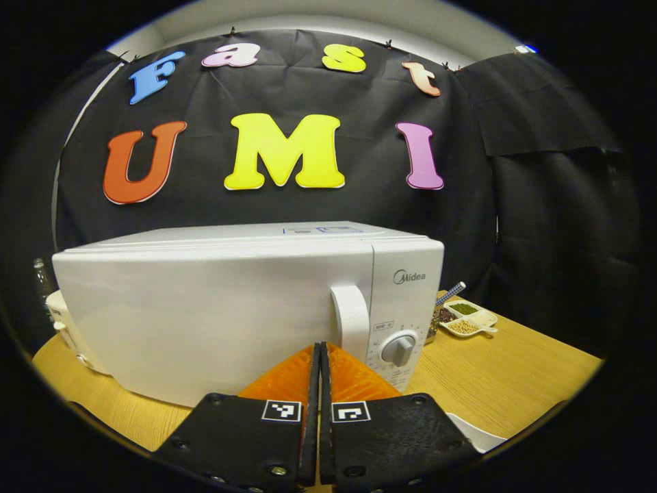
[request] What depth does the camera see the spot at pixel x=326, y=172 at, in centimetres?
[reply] 58.2 cm
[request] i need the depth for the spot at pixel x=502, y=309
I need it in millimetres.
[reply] 697 mm
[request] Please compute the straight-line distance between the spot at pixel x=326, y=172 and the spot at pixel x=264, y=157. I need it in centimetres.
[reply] 18.2 cm
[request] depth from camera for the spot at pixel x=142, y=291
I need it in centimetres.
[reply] 11.8 cm
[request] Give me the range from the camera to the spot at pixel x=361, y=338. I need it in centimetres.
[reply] 13.4 cm
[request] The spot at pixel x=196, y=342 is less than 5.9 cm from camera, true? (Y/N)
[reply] N
